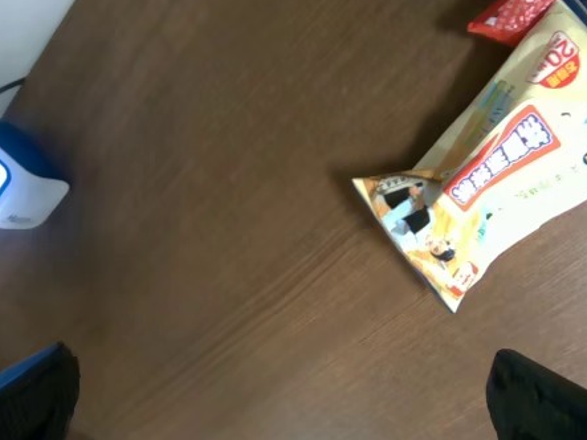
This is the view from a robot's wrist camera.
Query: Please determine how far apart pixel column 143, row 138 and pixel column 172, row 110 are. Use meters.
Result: About 0.048 m
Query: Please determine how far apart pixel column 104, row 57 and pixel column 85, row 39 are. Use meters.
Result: About 0.034 m
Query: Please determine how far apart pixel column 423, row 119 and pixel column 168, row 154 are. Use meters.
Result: About 0.264 m
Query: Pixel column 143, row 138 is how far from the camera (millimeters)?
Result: About 473 mm
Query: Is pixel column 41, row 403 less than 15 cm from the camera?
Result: Yes
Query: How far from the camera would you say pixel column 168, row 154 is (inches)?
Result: About 18.3 in
